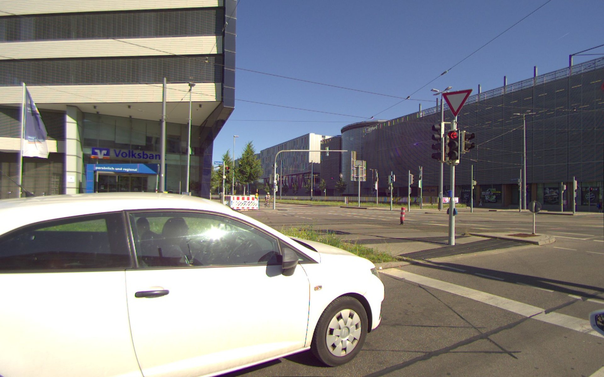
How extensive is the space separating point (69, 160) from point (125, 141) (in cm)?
512

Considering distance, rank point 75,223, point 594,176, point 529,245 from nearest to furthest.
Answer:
point 75,223 < point 529,245 < point 594,176

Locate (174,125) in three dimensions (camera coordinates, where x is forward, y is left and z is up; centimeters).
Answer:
(3276, 1378, 668)

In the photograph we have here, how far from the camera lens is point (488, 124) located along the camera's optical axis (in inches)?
2547

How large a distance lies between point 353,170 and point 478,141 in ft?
148

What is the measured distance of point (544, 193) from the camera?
55772mm

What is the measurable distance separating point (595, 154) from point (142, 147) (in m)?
66.3

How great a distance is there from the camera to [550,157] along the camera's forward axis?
180 ft

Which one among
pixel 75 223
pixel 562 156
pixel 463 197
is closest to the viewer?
pixel 75 223

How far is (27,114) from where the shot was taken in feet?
58.6

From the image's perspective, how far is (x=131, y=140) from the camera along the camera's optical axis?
30.9m

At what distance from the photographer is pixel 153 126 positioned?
31.9 m

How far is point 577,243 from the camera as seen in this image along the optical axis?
9282 mm

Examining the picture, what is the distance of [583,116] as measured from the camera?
50.5 m

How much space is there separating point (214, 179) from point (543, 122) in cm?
5942

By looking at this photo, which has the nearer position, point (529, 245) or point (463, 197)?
point (529, 245)

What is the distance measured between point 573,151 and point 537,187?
8.00 m

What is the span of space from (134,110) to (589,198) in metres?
66.1

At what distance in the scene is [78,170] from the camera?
28.5 metres

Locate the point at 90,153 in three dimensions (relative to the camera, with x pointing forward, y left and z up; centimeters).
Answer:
(2893, 1998, 338)

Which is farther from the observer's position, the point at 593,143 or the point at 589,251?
the point at 593,143

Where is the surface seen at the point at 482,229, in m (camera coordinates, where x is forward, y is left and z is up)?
(12.54, -7.19, -1.50)
